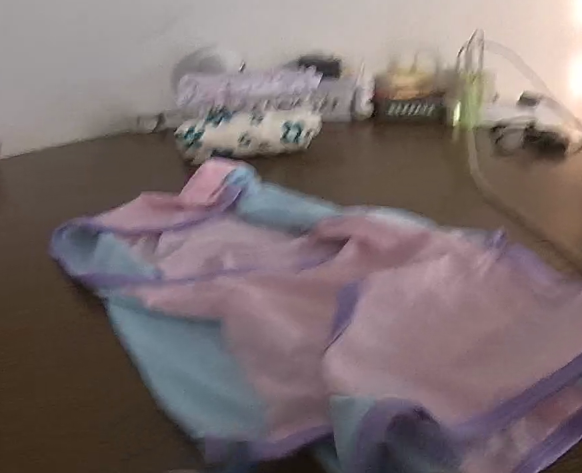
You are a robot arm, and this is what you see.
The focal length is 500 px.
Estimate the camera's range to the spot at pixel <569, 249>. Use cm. 34.6
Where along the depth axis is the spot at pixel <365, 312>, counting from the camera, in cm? 24.6
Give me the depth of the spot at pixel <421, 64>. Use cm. 81.7
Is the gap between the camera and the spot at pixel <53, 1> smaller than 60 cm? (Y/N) N
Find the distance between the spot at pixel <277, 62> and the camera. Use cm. 80.5
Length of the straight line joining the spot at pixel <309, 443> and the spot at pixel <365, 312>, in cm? 8.2
